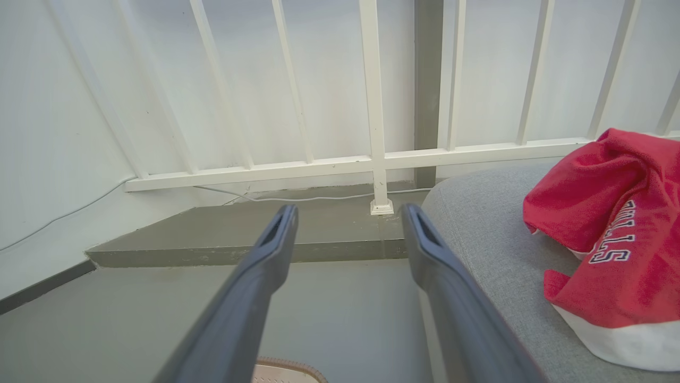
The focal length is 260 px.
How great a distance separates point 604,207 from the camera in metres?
0.206

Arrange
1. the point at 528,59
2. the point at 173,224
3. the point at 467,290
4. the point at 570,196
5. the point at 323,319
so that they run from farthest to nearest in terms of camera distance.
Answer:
the point at 173,224 > the point at 528,59 > the point at 323,319 > the point at 570,196 > the point at 467,290

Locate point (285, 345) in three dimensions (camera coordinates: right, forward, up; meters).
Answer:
(-0.117, 0.569, -0.339)

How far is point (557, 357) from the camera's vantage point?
192 mm

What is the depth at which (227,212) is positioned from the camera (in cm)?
94.9

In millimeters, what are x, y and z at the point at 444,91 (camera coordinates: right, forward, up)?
(332, 807, 311)

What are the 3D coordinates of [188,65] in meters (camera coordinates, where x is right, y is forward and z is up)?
(-0.502, 0.853, 0.422)

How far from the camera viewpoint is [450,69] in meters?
0.776

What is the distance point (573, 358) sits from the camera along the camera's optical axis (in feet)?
0.610

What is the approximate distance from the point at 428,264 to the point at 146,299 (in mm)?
927

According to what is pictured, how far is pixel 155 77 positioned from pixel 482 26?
3.075ft

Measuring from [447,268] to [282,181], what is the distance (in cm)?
102.0

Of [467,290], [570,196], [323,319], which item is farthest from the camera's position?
[323,319]

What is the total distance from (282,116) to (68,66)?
609mm

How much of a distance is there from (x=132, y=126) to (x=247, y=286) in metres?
1.000

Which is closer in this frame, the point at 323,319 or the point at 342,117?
the point at 323,319

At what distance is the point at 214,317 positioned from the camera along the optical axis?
0.061 meters

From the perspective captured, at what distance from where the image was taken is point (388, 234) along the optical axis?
726mm

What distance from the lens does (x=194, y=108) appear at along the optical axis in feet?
3.018

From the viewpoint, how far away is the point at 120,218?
2.884 ft

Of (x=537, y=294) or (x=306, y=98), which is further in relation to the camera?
(x=306, y=98)

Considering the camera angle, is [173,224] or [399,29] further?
[173,224]

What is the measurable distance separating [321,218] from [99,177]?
28.23 inches
